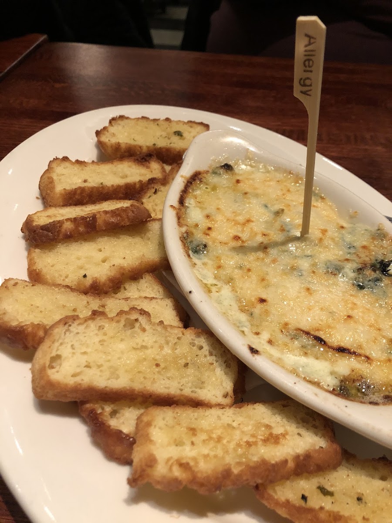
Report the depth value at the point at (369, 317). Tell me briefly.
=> The point at (369, 317) sits about 22.3 cm away.
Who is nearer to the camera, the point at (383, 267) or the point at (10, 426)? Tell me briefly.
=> The point at (10, 426), by the look of it.
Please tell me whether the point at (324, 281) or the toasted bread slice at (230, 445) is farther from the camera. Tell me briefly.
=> The point at (324, 281), I'd say.
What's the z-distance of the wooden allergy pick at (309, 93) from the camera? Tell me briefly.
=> 21.2 cm.
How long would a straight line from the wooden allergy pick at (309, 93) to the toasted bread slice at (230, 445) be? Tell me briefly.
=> Around 12.3 cm.
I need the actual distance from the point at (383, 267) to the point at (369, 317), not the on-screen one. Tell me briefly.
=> The distance is about 2.9 cm.
